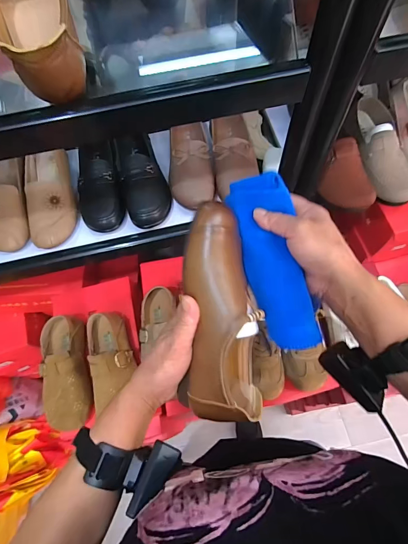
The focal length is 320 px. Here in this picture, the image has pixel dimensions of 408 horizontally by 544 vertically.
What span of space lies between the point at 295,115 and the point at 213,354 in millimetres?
319

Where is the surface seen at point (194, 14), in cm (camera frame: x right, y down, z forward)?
(-3.3, -88.3, 108.5)

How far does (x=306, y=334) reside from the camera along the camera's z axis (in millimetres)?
329

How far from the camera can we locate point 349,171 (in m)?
0.555

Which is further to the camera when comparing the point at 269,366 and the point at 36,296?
the point at 36,296

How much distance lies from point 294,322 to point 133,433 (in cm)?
19.9

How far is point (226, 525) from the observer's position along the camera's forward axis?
0.200 meters

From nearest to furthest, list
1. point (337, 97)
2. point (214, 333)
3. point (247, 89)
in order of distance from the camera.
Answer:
point (214, 333) < point (337, 97) < point (247, 89)

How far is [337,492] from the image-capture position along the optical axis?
21.1 cm

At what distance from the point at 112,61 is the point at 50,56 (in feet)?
1.655

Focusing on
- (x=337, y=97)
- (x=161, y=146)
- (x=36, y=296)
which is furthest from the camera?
(x=36, y=296)

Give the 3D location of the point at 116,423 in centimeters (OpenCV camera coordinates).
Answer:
(-8.8, 15.2, 31.8)

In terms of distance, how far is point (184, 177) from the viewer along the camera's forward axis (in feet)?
1.893

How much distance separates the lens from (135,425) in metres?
0.321

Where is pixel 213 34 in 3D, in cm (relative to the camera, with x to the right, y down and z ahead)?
(2.2, -55.1, 73.2)

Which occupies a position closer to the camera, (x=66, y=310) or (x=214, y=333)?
(x=214, y=333)

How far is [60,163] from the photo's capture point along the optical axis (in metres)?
0.602

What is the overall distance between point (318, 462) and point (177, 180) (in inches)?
19.18

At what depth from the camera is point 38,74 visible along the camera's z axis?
28.7 cm

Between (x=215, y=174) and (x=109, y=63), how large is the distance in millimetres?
376

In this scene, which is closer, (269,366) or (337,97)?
(337,97)

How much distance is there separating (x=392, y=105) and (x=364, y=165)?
14.4 cm

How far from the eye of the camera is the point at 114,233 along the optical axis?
2.006 feet
